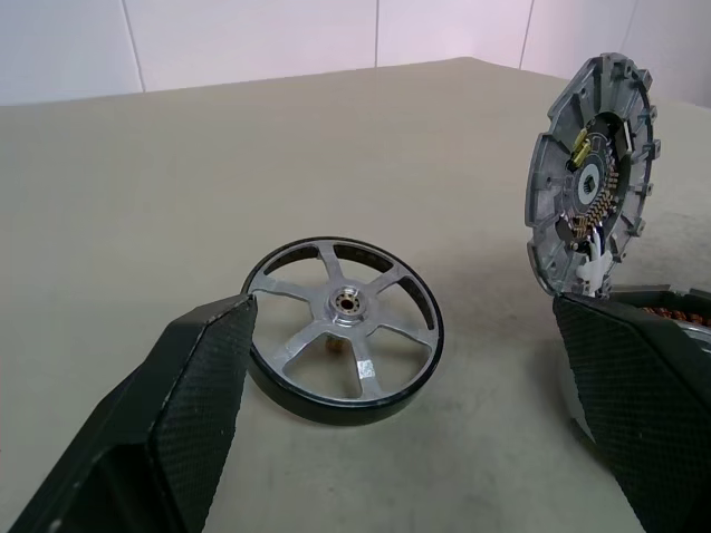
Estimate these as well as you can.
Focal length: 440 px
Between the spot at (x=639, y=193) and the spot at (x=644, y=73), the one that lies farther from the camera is the spot at (x=639, y=193).
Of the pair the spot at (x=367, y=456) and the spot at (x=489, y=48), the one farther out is the spot at (x=489, y=48).
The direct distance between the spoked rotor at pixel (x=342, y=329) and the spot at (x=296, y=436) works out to 4.2 centimeters.
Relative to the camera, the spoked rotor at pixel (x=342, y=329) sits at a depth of 16.0 centimeters.
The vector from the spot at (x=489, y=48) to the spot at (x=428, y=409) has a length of 85.2 centimeters.
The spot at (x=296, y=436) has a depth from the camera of 15.7 centimeters.
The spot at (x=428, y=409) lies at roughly 16.9 centimeters from the camera.
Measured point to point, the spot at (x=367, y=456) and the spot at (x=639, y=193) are 14.6 centimeters apart.
